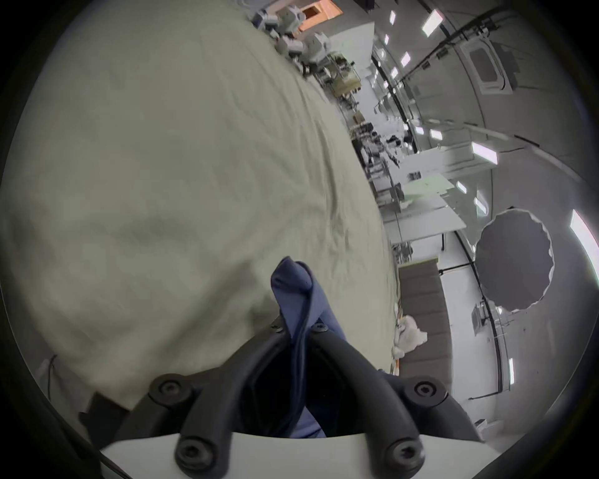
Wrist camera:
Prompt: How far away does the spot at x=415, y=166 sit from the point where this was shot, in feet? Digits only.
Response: 15.4

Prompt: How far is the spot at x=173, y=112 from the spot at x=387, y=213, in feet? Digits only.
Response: 14.2

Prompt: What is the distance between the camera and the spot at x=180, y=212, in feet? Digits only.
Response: 0.4

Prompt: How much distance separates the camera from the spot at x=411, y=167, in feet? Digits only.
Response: 15.6

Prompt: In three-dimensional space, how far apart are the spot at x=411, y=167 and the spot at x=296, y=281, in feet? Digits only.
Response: 20.9

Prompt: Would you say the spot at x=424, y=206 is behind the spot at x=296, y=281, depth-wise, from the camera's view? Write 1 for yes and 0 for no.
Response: 1

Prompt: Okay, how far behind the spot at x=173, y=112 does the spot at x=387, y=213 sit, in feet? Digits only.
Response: 12.2

